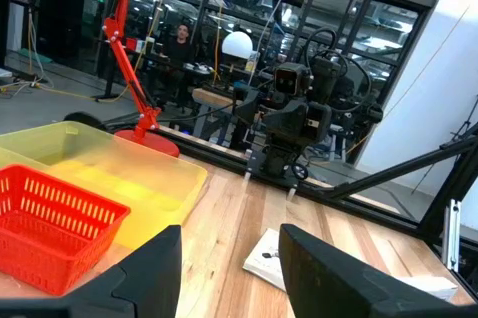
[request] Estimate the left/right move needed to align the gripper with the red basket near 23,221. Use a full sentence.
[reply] The left/right gap between the gripper fingers and the red basket near 23,221 measures 21.7 cm left.
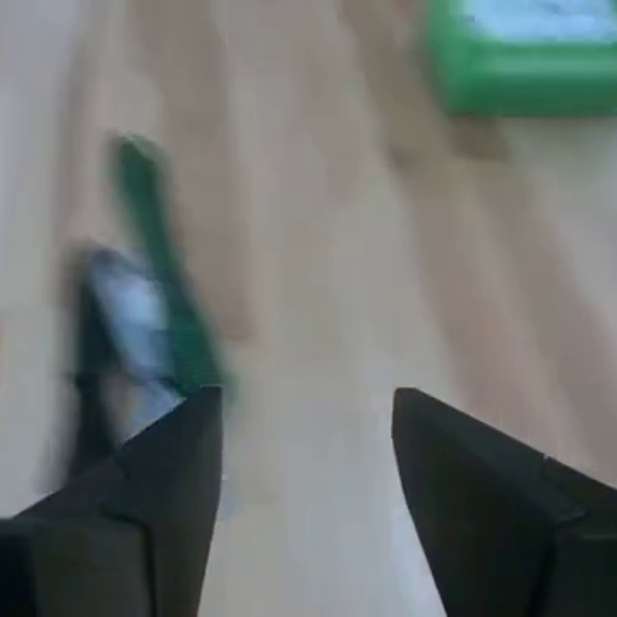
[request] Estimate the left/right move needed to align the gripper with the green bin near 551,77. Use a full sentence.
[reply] The left/right gap between the gripper fingers and the green bin near 551,77 measures 16.4 cm right.
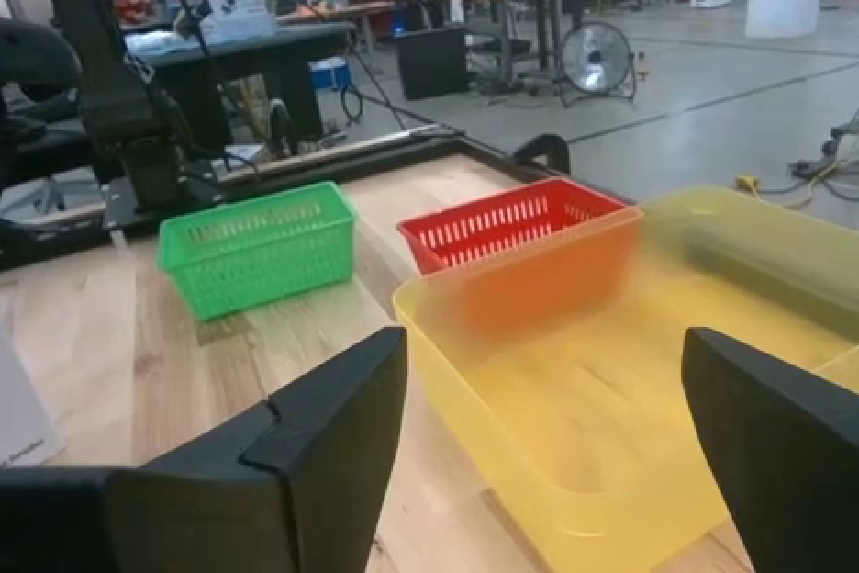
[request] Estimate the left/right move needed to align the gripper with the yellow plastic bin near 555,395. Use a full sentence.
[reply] The left/right gap between the gripper fingers and the yellow plastic bin near 555,395 measures 2.7 cm right.
